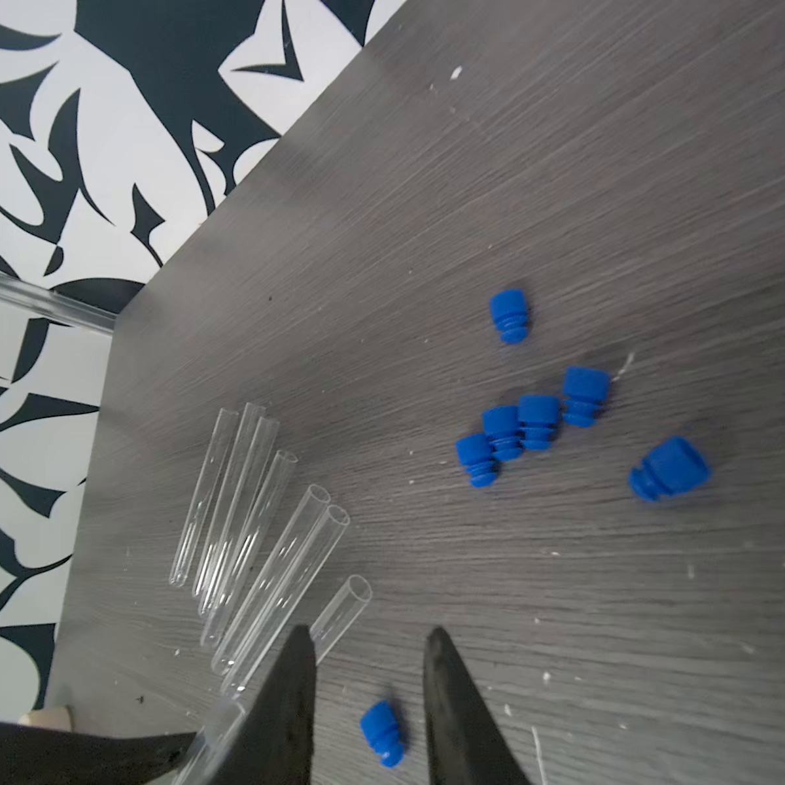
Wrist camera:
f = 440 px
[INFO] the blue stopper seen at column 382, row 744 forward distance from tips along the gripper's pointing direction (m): 0.048
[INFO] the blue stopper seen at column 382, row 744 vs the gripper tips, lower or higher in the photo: lower
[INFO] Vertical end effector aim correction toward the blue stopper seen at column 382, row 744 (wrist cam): down
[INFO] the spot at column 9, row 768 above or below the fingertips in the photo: below
